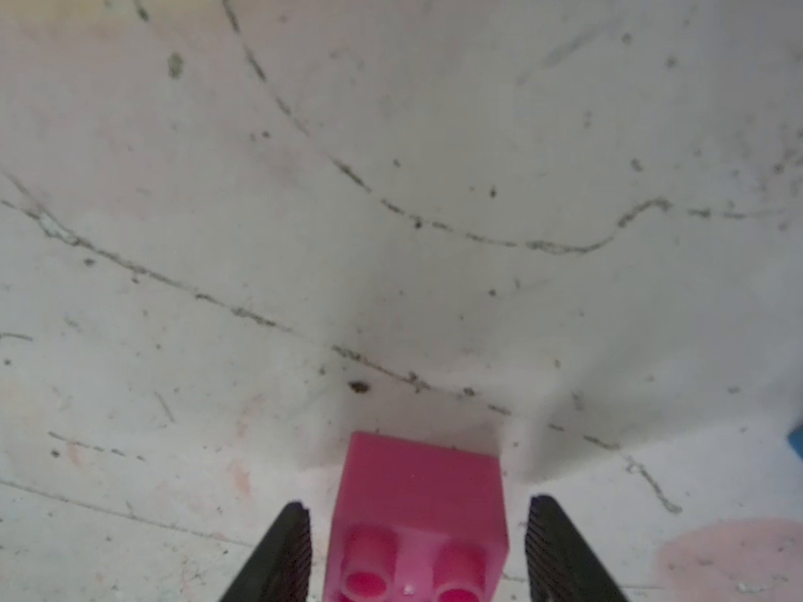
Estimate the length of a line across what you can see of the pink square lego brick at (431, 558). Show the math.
Real size ≈ 3.1 cm
Endpoints: (330, 539), (500, 572)
Apparent size = √((500 − 330)² + (572 − 539)²) = 173 px
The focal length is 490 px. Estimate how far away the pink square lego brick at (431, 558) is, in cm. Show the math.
Distance from the camera = focal length × real size / apparent size = 490 × 3.1 / 173 = 8.8 cm
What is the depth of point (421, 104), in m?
0.075
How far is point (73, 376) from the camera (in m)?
0.101
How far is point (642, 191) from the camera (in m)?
0.078
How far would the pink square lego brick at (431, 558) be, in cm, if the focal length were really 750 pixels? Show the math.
Distance from the camera = focal length × real size / apparent size = 750 × 3.1 / 173 = 13.4 cm
